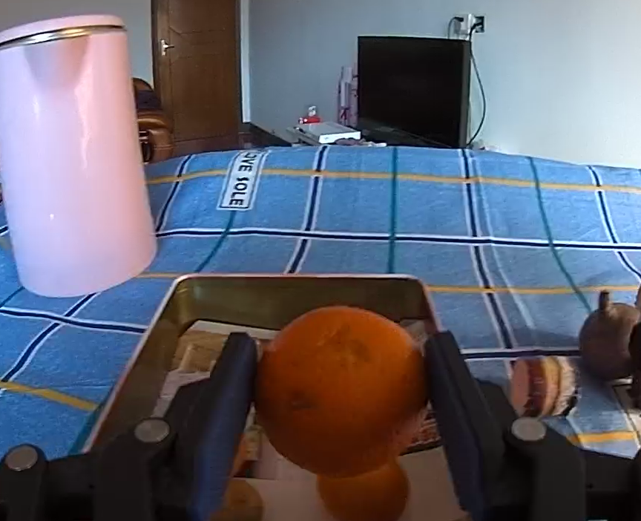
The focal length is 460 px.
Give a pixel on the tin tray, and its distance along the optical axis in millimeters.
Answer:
[203,292], 277 millimeters

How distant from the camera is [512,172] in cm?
44.6

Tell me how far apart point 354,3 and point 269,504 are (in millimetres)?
2667

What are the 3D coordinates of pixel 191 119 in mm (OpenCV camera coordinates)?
(-1280, -1358, 4167)

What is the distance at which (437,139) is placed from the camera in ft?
5.670

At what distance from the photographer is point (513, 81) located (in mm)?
1496

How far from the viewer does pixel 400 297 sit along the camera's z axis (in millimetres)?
269

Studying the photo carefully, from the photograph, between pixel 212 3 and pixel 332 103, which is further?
pixel 212 3

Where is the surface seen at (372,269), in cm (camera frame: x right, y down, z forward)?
(4.2, 0.7, 36.7)

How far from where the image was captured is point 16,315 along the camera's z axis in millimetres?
297

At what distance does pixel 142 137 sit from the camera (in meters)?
3.004

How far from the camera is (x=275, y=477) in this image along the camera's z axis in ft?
0.628

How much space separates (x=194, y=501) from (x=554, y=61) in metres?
1.651

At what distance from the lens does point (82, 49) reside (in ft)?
0.875

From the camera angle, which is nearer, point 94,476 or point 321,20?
point 94,476

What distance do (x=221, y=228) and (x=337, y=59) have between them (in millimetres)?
2509

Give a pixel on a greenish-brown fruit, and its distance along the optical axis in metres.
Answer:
[237, 511], 0.167 metres

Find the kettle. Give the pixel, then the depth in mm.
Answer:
[70,156], 295 mm

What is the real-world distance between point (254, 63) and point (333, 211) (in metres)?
4.124

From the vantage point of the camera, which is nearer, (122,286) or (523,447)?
(523,447)
